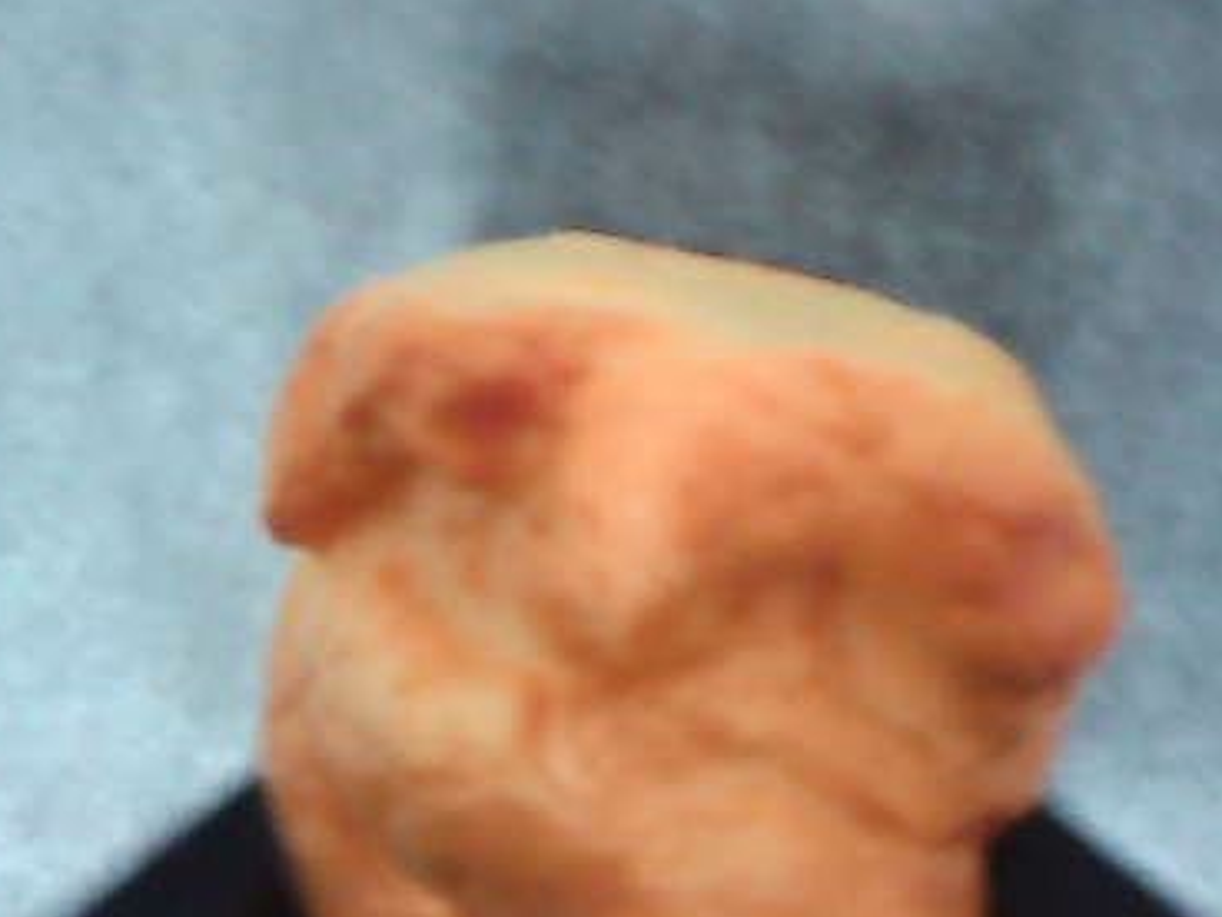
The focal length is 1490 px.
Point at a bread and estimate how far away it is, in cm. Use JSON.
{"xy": [659, 712], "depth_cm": 7.9}
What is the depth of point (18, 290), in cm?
13.4
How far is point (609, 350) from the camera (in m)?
0.08
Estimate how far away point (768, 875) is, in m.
0.08
